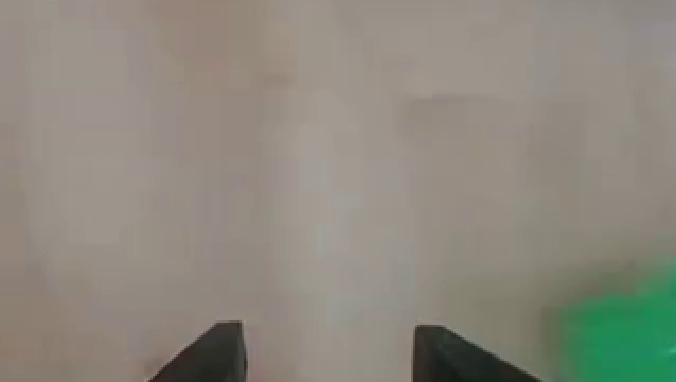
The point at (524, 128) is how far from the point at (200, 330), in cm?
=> 13.8 cm
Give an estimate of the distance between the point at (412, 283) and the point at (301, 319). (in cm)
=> 4.1 cm
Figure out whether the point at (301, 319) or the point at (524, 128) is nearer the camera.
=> the point at (301, 319)
